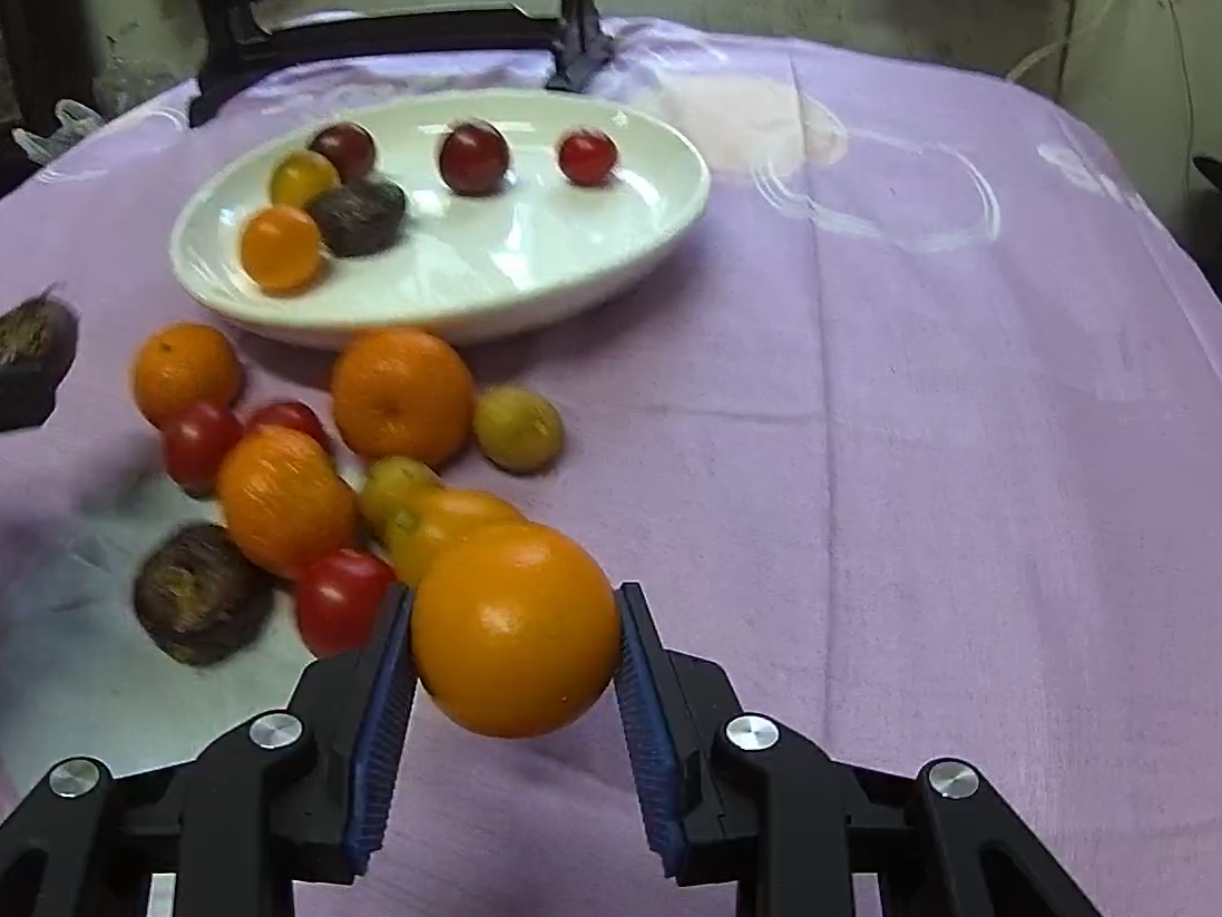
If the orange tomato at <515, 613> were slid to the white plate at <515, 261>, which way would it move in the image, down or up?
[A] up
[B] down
A

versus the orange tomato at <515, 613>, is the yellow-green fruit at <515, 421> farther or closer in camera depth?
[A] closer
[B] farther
B

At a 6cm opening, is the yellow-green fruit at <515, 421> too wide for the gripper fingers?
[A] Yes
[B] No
B

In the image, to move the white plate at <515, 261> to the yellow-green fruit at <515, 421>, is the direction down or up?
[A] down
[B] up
A

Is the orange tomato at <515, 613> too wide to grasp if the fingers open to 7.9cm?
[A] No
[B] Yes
A

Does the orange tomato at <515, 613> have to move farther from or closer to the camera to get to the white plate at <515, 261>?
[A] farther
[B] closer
A

